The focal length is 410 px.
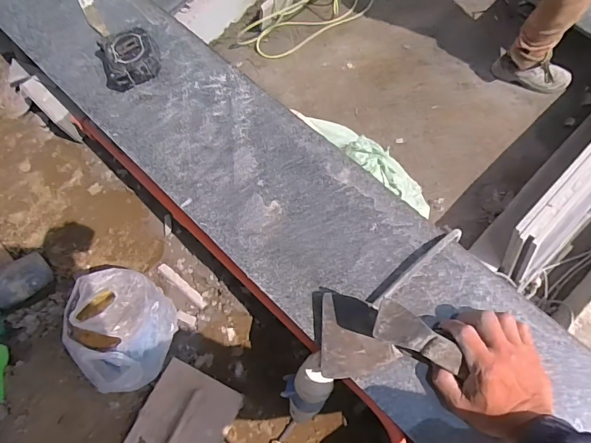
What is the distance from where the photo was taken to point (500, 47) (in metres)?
1.895

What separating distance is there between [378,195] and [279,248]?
0.149 meters

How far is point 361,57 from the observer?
6.265ft

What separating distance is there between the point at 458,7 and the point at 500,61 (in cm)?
40.2

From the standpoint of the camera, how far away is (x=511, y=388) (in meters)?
0.414

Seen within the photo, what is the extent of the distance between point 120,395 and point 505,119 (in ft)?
5.666

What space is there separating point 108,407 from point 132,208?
1.084ft

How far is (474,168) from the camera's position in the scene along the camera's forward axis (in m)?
1.656

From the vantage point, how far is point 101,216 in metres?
0.757

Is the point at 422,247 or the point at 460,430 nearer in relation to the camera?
the point at 460,430

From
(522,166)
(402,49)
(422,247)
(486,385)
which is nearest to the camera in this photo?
(486,385)

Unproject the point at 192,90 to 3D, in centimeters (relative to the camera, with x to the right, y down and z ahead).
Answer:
(-16.0, -20.4, 63.8)

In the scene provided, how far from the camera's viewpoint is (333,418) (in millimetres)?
653

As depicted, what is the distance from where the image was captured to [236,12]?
78.92 inches

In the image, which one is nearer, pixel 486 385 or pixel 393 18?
pixel 486 385

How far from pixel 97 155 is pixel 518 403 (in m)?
0.778

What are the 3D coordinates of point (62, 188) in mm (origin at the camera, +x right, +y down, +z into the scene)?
(-443, -62, 778)

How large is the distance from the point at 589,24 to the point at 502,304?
69.68 inches

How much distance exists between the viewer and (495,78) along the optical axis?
5.850 ft

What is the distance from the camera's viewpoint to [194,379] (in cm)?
64.5

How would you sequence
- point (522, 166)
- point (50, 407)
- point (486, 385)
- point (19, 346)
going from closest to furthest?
point (486, 385) < point (50, 407) < point (19, 346) < point (522, 166)

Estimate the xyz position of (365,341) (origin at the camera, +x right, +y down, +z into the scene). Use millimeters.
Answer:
(81, 140, 480)

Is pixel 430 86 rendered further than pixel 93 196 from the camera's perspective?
Yes
